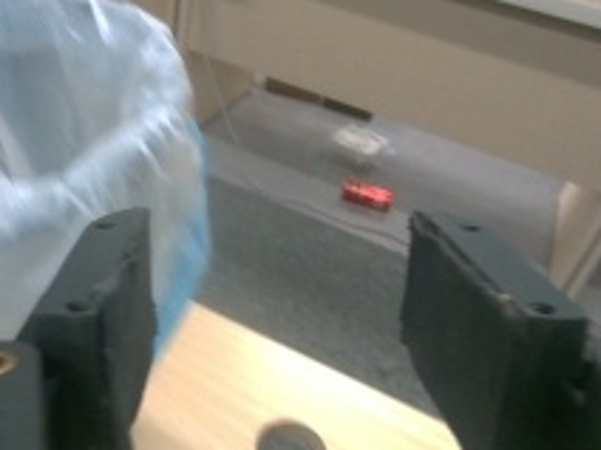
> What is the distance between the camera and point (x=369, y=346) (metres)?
approximately 1.383 metres
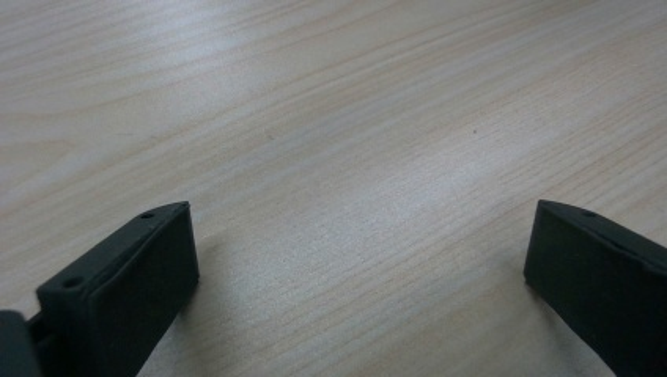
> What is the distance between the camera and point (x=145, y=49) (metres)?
approximately 0.159 metres
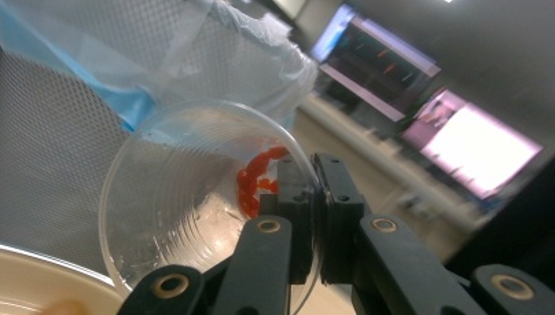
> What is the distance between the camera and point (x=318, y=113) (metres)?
approximately 1.503 metres
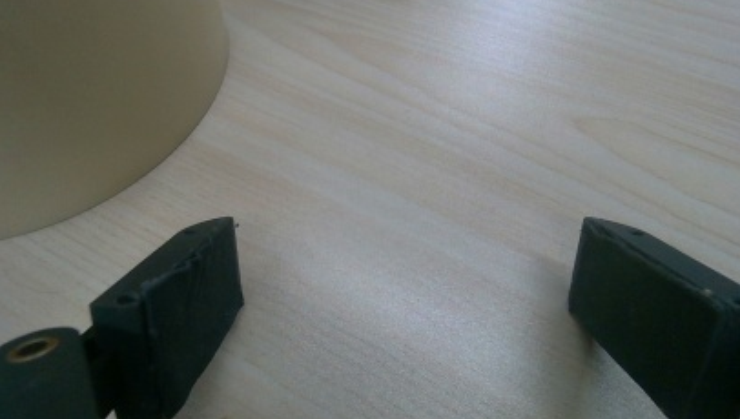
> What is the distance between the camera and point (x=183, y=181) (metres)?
approximately 0.118 metres
